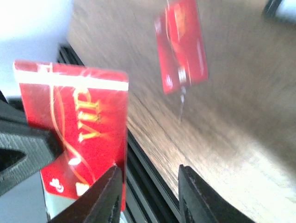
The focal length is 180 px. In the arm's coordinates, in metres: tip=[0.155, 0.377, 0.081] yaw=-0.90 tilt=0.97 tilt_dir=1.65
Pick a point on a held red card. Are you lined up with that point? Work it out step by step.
Held red card: at (83, 135)
Going straight down, the gripper lands at: (150, 177)
Error right in the image ≈ -0.018 m
Error up in the image ≈ 0.022 m
Image right, in the arm's axes = (cos(yaw), sin(yaw)) = (cos(-0.90), sin(-0.90)) = (0.622, -0.783)
Image up, in the arm's axes = (-sin(yaw), cos(yaw)) = (0.783, 0.622)
Move = error right · image right + error up · image up = -0.018 · (0.622, -0.783) + 0.022 · (0.783, 0.622) = (0.006, 0.028) m
Goal = tip + move = (0.155, 0.377) + (0.006, 0.028) = (0.161, 0.405) m
Distance to move = √(0.006² + 0.028²) = 0.029 m
Lined up (within 0.02 m)? 0.029 ≥ 0.02, so no
